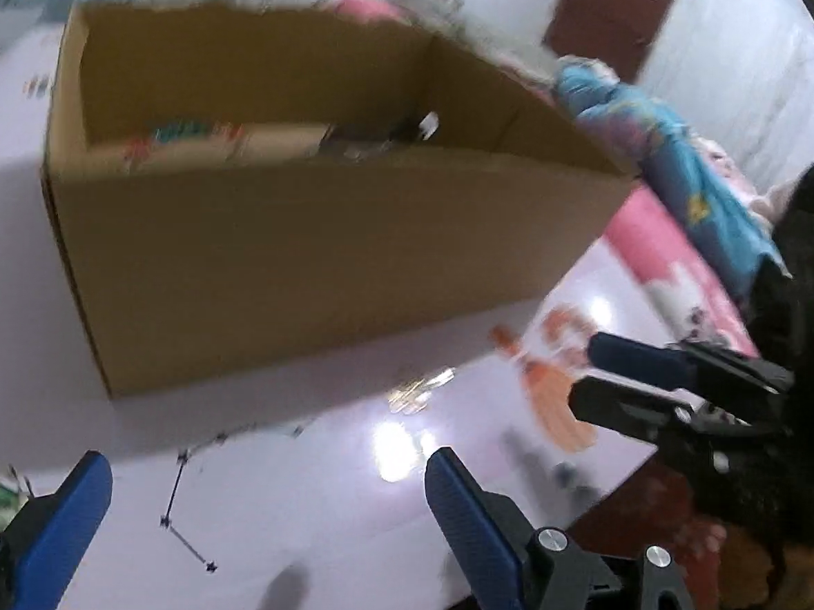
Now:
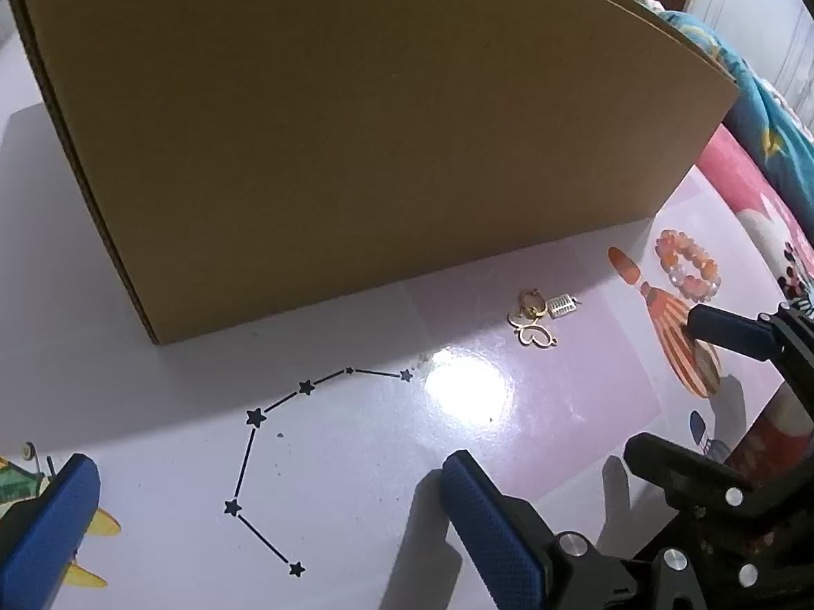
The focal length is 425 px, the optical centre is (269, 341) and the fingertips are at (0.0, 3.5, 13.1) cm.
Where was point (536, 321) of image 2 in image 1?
[410, 391]
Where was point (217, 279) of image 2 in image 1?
[160, 358]
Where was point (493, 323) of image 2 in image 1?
[372, 392]
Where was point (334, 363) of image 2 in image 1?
[244, 419]
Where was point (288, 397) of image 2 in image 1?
[207, 443]
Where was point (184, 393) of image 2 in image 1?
[130, 436]
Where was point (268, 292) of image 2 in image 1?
[196, 366]
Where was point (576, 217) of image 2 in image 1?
[465, 301]
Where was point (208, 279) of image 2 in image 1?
[154, 357]
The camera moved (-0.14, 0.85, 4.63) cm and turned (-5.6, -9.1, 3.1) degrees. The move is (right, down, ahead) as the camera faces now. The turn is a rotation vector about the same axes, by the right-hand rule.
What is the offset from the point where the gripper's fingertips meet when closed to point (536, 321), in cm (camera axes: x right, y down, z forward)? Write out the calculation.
In image 1: (410, 391)
Lens distortion: too large to triangulate
Depth by eye: about 13.9 cm
Right of the camera: about 10.1 cm
Down from the camera: about -0.7 cm
From the fingertips = (right, down, depth) - fingertips = (10.1, -0.7, 13.9) - (0.0, 3.5, 13.1) = (10.1, -4.2, 0.8) cm
Between the fingers? no
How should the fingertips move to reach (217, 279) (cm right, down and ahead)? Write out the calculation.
In image 1: (160, 358)
Lens distortion: small
With the camera's turn undone = (160, 358) rotated by (5.6, 9.1, -3.1) degrees = (230, 320)
Parallax in y = 320 - 279 = 41 px
Pixels from centre = 320 - 341 = -21 px
Depth = (focal length * move down - pixels from centre * move ahead) / parallax = (425 * 0.85 - (-21) * 4.63) / 41 = (361.25 - (-97.23)) / 41 = 458.48 / 41 = 11.2 cm
Right of the camera = (x - centre x) * depth / focal length = (217 - 269) * 11.2 / 425 = -1.4 cm
Down from the camera = (y - centre y) * depth / focal length = (279 - 341) * 11.2 / 425 = -1.6 cm
From the fingertips = (right, down, depth) - fingertips = (-1.4, -1.6, 11.2) - (0.0, 3.5, 13.1) = (-1.4, -5.1, -1.9) cm
Between the fingers? no
